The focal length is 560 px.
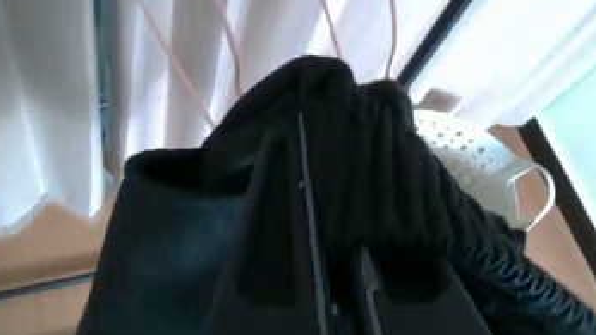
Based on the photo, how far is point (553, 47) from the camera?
1.413m

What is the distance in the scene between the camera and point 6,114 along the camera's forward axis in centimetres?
99.8

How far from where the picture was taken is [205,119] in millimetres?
1125

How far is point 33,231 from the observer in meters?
1.327

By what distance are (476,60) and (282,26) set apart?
0.590 meters

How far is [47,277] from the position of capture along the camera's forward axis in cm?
128.2

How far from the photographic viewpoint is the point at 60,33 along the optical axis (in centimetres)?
81.8

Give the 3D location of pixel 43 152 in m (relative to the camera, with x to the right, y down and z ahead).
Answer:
(-0.534, -0.033, 1.156)

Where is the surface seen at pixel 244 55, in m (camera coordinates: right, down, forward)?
(-0.105, -0.219, 1.092)

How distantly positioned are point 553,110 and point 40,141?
1.473m

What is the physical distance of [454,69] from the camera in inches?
54.15

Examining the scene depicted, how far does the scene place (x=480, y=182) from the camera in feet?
4.831

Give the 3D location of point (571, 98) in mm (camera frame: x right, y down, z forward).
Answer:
(814, -207, 1695)

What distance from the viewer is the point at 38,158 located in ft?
3.885

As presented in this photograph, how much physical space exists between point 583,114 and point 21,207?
154.6cm

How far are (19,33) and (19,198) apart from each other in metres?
0.526
